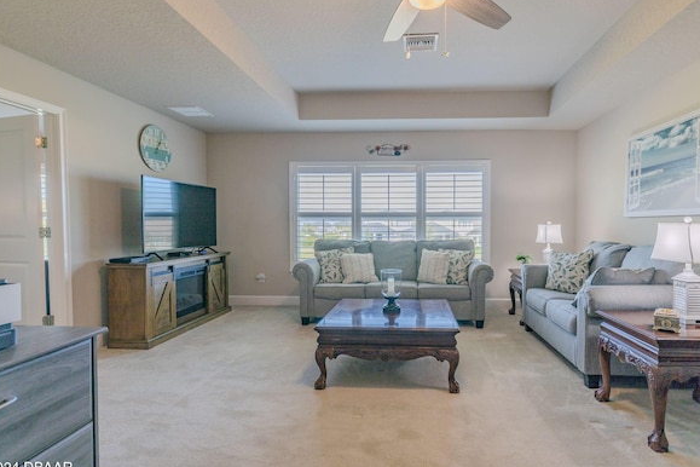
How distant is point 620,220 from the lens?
4.04 meters

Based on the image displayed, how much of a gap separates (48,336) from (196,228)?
3.56 meters

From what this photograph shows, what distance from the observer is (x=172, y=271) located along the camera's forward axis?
409 centimetres

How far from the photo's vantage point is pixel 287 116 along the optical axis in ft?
15.2

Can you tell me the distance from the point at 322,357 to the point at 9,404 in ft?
6.22

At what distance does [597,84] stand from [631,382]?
8.51 feet

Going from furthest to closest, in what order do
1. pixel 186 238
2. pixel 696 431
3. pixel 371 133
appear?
pixel 371 133, pixel 186 238, pixel 696 431

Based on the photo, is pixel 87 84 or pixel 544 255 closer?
pixel 87 84

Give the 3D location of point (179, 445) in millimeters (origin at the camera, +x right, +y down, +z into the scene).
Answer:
(-898, 1121, 2037)

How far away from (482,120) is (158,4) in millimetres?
3765

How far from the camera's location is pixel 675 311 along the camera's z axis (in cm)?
211

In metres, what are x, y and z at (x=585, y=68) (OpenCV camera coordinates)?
(2.23, -1.56, 3.51)

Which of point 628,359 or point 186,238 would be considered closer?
point 628,359

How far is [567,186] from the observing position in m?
5.15

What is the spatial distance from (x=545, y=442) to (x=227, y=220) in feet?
15.7

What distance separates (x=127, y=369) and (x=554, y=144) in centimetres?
557

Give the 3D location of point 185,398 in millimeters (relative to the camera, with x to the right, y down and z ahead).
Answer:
(-1104, 1111, 2595)

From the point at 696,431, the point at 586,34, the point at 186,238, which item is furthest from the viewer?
the point at 186,238

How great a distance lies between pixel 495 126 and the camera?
5021 millimetres

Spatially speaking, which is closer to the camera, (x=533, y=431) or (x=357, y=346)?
(x=533, y=431)

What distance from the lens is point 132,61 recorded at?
119 inches

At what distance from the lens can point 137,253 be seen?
4208 mm

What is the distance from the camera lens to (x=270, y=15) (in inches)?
114
